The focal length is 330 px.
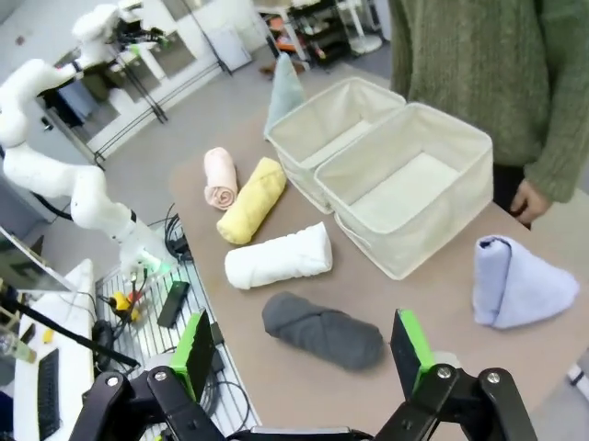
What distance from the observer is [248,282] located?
646mm

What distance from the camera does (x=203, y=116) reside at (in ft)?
11.039

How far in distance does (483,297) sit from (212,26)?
4.160 metres

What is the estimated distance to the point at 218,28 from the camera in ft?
11.185

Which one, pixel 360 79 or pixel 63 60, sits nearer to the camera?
pixel 360 79

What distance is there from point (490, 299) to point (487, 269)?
72mm

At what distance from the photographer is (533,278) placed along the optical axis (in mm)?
376

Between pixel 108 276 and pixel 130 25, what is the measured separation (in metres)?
0.913

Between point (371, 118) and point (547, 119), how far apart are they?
0.459m

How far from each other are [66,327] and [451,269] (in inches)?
48.60

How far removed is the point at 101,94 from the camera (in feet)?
10.356

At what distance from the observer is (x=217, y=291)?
0.725 m

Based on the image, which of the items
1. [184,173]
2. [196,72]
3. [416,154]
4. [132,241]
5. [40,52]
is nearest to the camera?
[416,154]

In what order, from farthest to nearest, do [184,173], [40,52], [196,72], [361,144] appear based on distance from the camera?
[196,72], [40,52], [184,173], [361,144]

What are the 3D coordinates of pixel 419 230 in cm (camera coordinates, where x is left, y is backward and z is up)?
(-19.8, -50.9, -0.3)

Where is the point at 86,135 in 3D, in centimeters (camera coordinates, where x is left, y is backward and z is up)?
(264.3, -352.0, 117.0)

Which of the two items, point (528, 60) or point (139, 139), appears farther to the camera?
point (139, 139)

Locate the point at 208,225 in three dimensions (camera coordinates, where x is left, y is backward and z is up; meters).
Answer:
(0.232, -0.872, 0.007)

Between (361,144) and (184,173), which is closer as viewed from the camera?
(361,144)

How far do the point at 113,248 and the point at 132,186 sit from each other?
0.811 m

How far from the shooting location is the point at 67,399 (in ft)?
2.575

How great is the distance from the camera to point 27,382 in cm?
88.6

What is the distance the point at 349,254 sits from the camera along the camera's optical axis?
655mm
